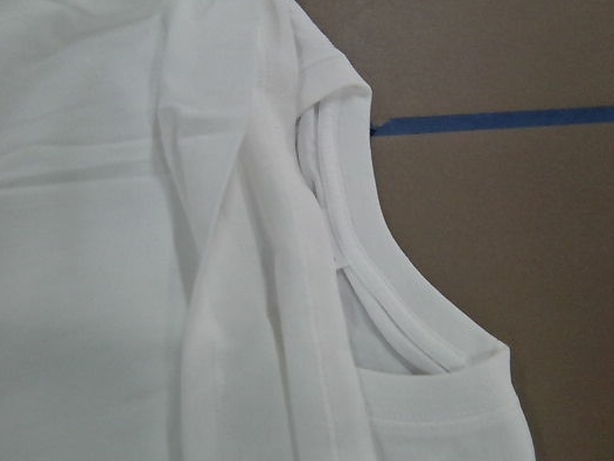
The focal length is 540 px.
distance the point at (x=545, y=400) and the loose ridge located at (x=260, y=315)
In millimetres, please. Digits only.
137
Out of the point at (x=573, y=78) and the collar located at (x=414, y=327), which is closer in?
collar located at (x=414, y=327)
Please tell me the depth of the loose ridge located at (x=260, y=315) as seen from the camera. In millimetres, please. Digits only.
239
please estimate depth for the point at (x=160, y=448)
In millimetres, please. Digits only.
224
